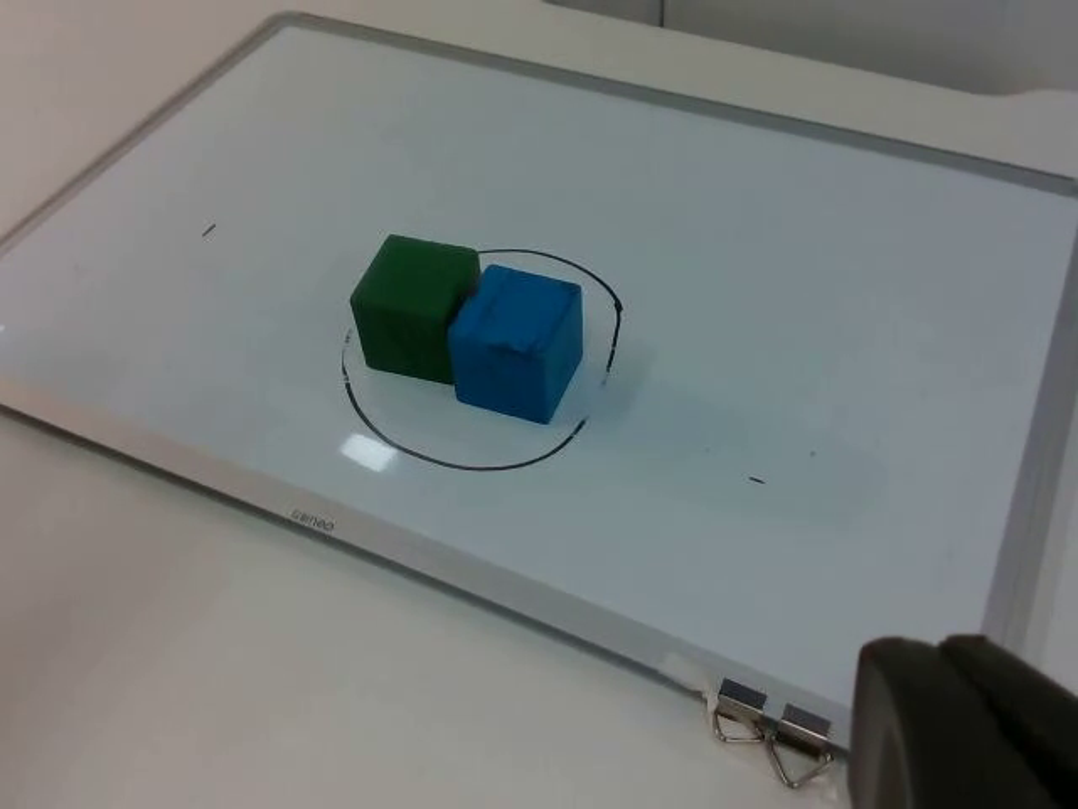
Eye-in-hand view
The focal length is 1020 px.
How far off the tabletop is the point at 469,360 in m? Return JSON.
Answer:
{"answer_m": 0.042}
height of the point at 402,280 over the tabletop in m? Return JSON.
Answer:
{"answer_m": 0.056}
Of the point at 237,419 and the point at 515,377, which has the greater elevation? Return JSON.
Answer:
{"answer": "point at 515,377"}
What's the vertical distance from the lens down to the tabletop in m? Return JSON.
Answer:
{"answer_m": 0.376}
